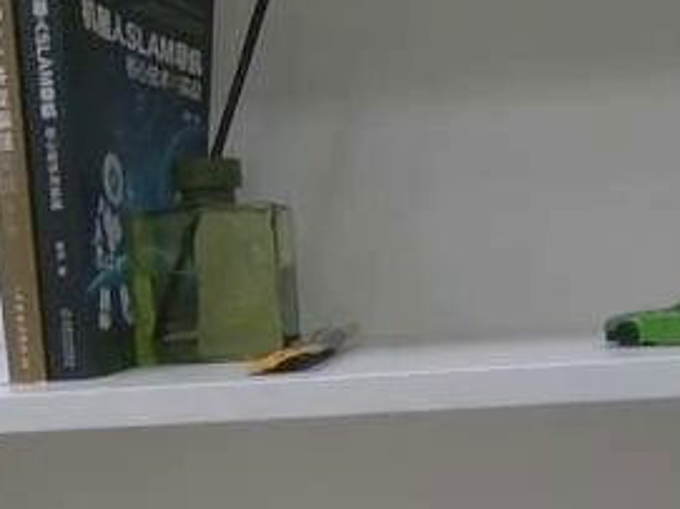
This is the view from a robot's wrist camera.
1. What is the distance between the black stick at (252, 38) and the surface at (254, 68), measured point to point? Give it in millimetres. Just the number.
102
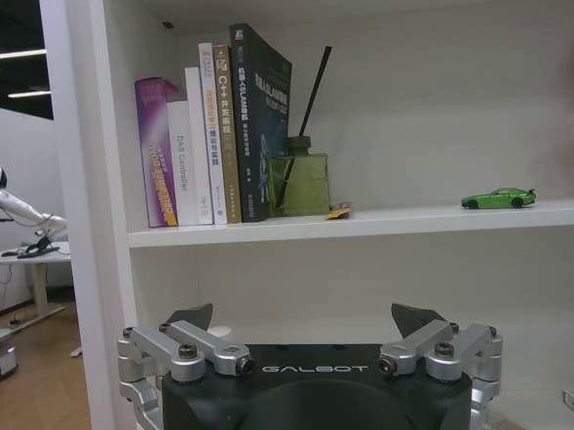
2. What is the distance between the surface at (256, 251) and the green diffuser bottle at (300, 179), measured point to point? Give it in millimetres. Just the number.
202
